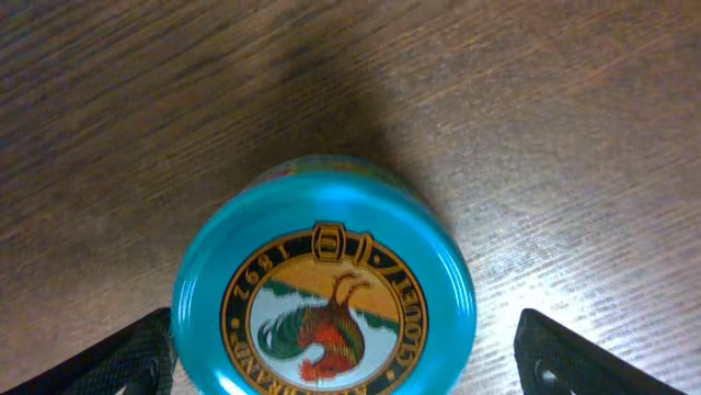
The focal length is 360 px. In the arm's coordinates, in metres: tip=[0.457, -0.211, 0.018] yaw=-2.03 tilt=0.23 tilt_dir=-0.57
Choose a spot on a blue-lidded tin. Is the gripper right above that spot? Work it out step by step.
Blue-lidded tin: at (324, 280)
Spot straight below the gripper: (346, 327)
Gap right in the image ≈ -0.005 m
Gap up in the image ≈ 0.017 m
Image right, in the arm's axes = (cos(yaw), sin(yaw)) = (cos(-2.03), sin(-2.03)) = (-0.443, -0.896)
Image up, in the arm's axes = (-sin(yaw), cos(yaw)) = (0.896, -0.443)
Move = gap right × image right + gap up × image up = -0.005 × (-0.443, -0.896) + 0.017 × (0.896, -0.443) = (0.017, -0.003) m
Target = tip + move = (0.457, -0.211) + (0.017, -0.003) = (0.474, -0.214) m
Distance to move = √(0.017² + (-0.003)²) = 0.017 m
Lined up (within 0.02 m)? 0.017 < 0.02, so yes
